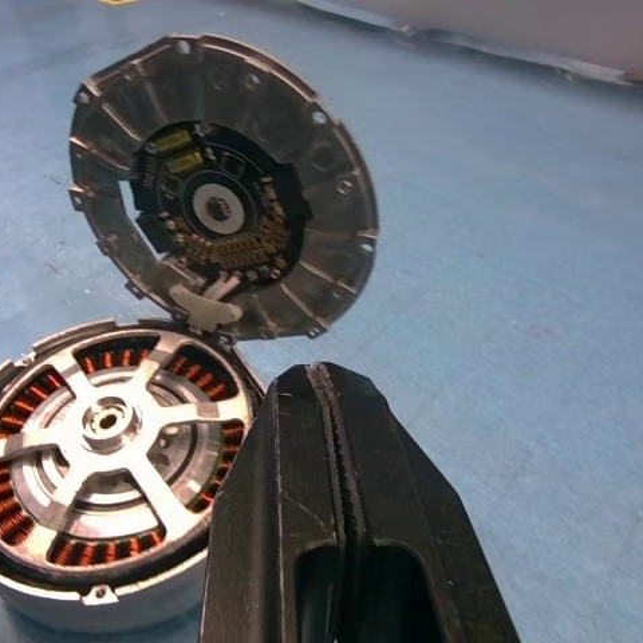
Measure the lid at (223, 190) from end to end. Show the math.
Physical size ≈ 9.3 cm
Endpoints: (137, 52), (314, 335)
Size in the image = √((314 - 137)² + (335 - 52)²) = 334 px
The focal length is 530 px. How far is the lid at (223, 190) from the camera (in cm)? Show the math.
Distance = focal length × physical size / size in the image = 530 × 9.3 / 334 = 14.8 cm
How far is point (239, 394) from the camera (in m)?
0.17
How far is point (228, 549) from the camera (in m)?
0.06
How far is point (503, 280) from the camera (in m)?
0.29
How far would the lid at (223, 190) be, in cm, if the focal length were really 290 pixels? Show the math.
Distance = focal length × physical size / size in the image = 290 × 9.3 / 334 = 8.1 cm
